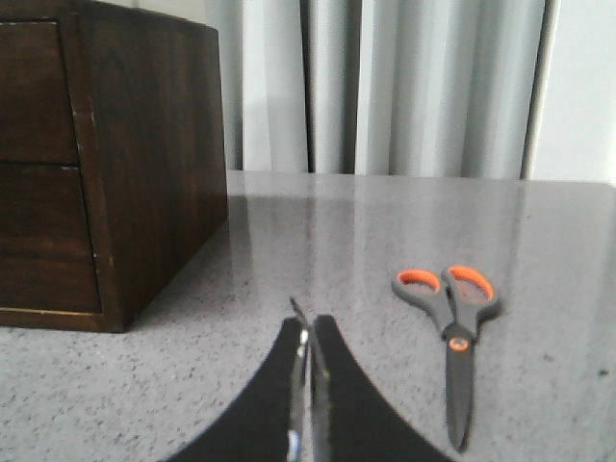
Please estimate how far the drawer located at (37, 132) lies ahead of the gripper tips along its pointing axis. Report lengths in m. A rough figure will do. 0.18 m
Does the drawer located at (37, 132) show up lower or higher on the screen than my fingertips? Higher
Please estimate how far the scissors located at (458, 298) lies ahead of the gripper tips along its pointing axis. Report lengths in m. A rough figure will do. 0.20 m
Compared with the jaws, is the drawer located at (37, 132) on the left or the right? Left
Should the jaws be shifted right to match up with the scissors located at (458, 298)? Yes
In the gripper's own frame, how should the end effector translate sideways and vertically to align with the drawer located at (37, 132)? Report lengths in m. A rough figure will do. Left by 0.16 m and up by 0.02 m
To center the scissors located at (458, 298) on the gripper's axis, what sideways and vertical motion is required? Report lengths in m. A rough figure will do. Right by 0.11 m and down by 0.10 m
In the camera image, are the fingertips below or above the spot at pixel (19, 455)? Above
